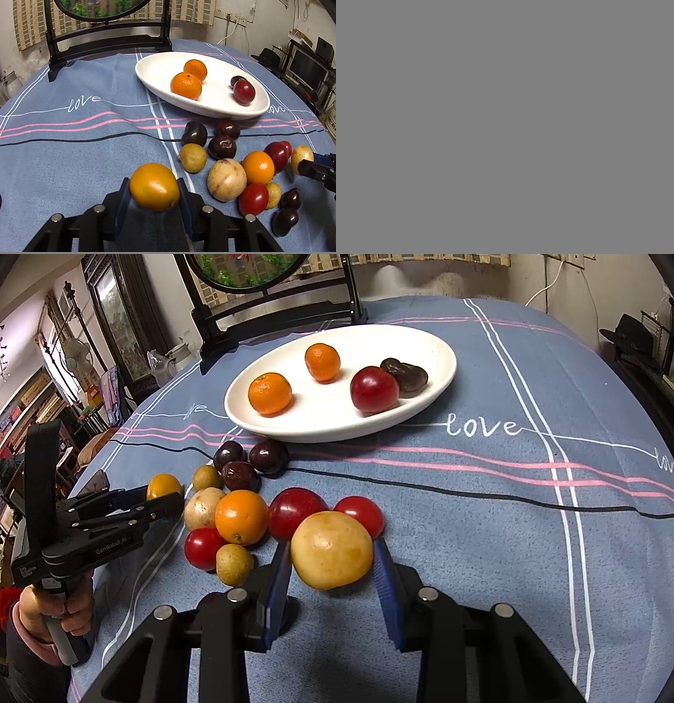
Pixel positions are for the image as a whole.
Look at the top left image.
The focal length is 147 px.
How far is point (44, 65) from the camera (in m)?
0.360
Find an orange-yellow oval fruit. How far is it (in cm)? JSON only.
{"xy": [154, 186], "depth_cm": 9.9}
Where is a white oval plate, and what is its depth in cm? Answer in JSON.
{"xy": [160, 71], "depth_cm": 26.8}
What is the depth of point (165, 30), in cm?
33.5
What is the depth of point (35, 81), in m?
0.280
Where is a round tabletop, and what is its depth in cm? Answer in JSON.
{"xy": [62, 145], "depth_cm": 15.5}
